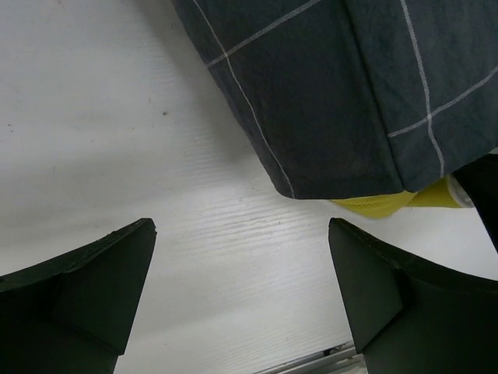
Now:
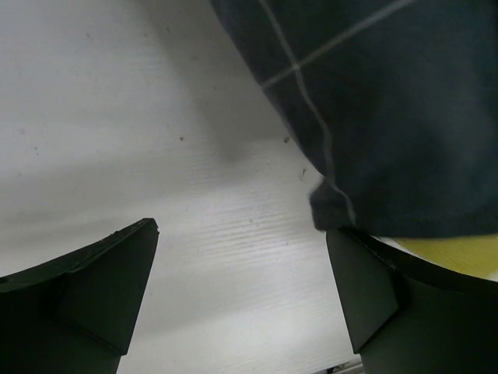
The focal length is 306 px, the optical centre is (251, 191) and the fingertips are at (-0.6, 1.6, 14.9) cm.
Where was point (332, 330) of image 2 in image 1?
[326, 311]
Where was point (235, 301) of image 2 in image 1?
[233, 292]
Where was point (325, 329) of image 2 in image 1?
[320, 312]
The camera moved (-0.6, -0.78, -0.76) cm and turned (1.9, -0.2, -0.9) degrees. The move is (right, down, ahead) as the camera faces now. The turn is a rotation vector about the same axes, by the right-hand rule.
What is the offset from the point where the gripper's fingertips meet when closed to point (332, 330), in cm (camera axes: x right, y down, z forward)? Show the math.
In image 1: (326, 311)
Lens distortion: small
With the camera's turn undone = (326, 311) rotated by (-1.9, 0.2, 0.9) degrees = (326, 324)
Disparity in x = 326 - 332 = -6 px, too small to triangulate
Depth by eye ~ 25.9 cm
Right of the camera ~ 7.0 cm
Down from the camera ~ 11.9 cm
From the fingertips = (right, down, depth) - fingertips = (7.0, 11.9, 25.9) - (-0.6, 1.6, 14.9) = (7.6, 10.3, 11.0) cm
Would the fingertips close on that exact spot? no
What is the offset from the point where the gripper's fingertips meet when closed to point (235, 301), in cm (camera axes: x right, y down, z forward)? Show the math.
In image 1: (233, 292)
Lens distortion: small
With the camera's turn undone = (233, 292) rotated by (-1.9, 0.2, 0.9) degrees = (232, 303)
Disparity in x = 232 - 235 = -3 px, too small to triangulate
Depth by eye ~ 22.6 cm
Right of the camera = (x - centre x) * depth / focal length = (235 - 251) * 22.6 / 306 = -1.2 cm
Down from the camera = (y - centre y) * depth / focal length = (301 - 191) * 22.6 / 306 = 8.1 cm
From the fingertips = (right, down, depth) - fingertips = (-1.2, 8.1, 22.6) - (-0.6, 1.6, 14.9) = (-0.6, 6.5, 7.7) cm
Would the fingertips close on that exact spot? no
